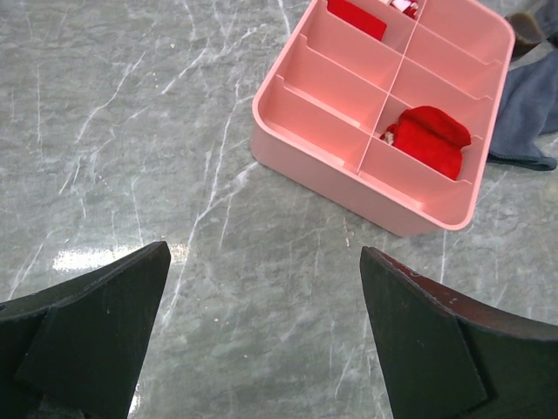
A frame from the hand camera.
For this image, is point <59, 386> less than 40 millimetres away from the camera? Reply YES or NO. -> NO
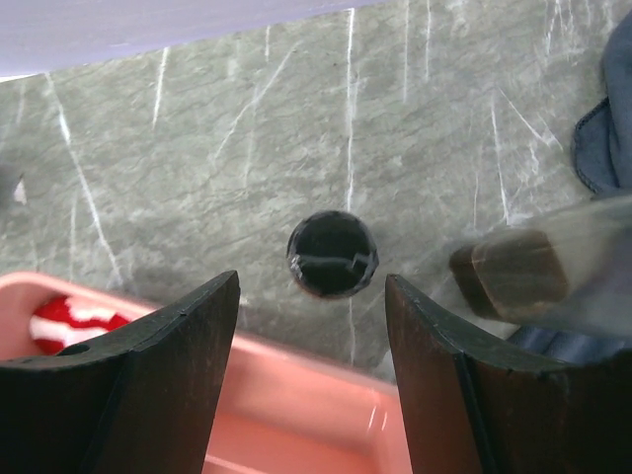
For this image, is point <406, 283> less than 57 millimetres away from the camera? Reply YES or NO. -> NO
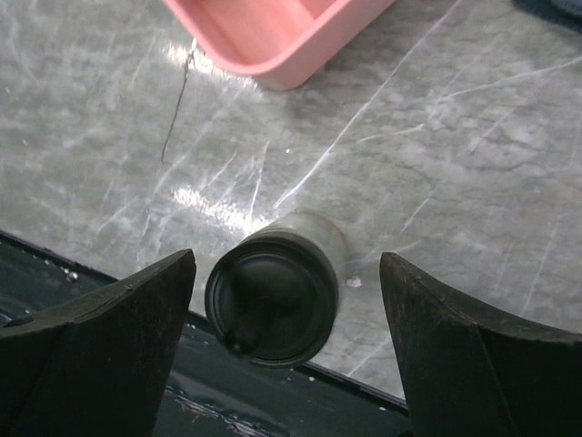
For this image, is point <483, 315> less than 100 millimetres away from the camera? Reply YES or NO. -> YES
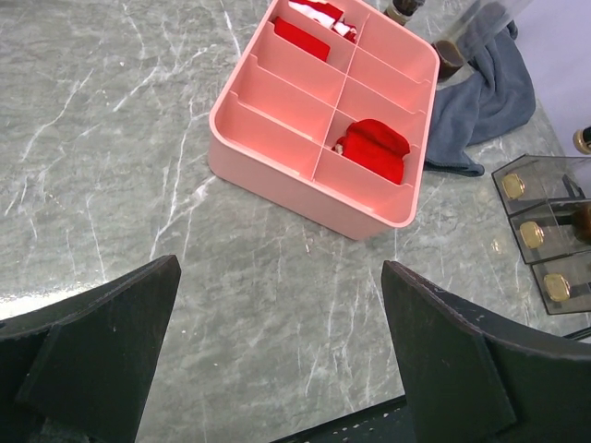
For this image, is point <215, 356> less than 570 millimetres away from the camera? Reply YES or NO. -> YES
